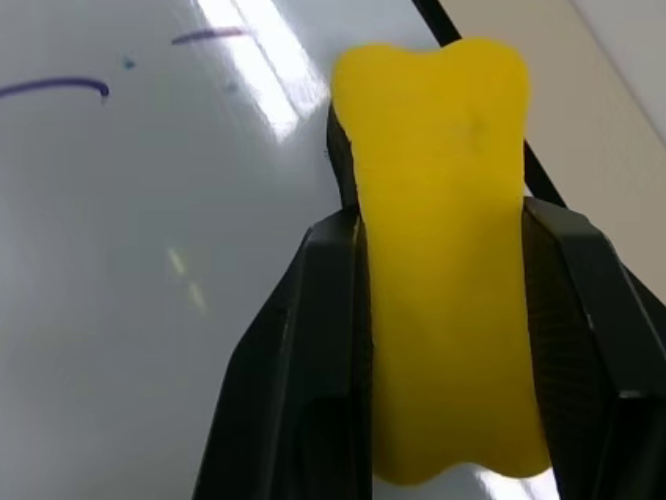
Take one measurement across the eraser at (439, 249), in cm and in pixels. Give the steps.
Real span ≈ 6.2 cm
Opposite edges: (427, 52), (453, 466)
Apparent span = √((453 - 427)² + (466 - 52)²) = 415 px
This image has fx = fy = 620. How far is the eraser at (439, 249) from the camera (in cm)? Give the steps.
Distance from the camera = focal length · real span / apparent span = 620 · 6.2 / 415 = 9.3 cm
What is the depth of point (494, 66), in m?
0.102
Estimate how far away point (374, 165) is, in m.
0.094
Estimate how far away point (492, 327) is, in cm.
8.9
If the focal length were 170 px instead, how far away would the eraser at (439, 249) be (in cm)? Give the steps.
Distance from the camera = focal length · real span / apparent span = 170 · 6.2 / 415 = 2.5 cm
